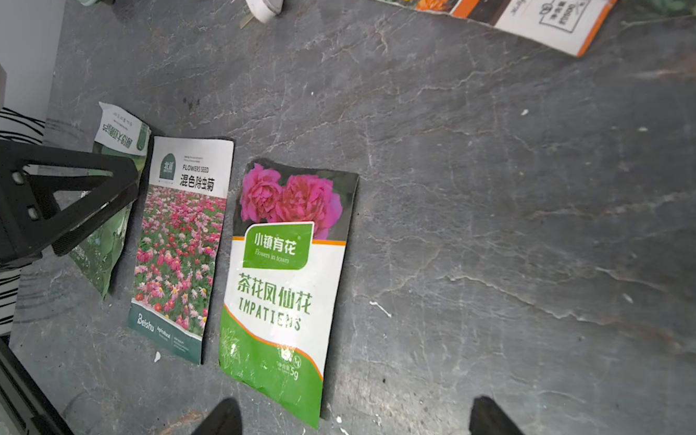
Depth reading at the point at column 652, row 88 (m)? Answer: 0.142 metres
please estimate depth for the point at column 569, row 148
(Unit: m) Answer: 0.157 metres
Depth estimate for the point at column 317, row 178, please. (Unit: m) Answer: 0.231 metres
